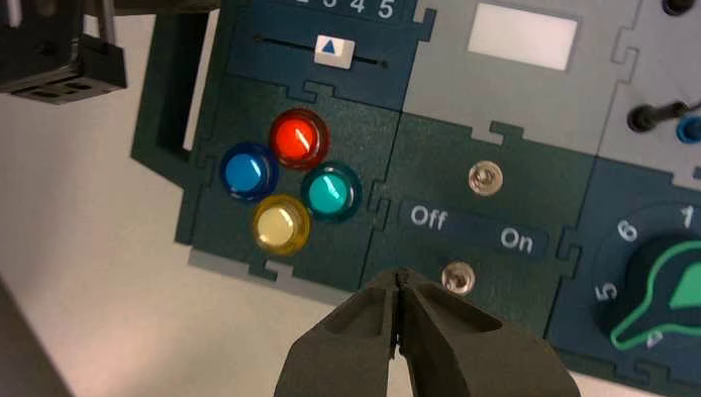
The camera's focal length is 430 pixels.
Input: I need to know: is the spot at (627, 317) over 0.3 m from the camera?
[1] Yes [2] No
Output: 2
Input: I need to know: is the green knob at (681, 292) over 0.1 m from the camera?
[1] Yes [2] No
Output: 1
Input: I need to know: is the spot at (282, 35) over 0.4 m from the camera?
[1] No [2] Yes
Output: 1
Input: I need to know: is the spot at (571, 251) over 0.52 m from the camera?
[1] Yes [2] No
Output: 2
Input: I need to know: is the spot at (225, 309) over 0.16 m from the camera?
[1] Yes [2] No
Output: 1
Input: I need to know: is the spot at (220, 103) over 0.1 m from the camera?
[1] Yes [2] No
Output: 1
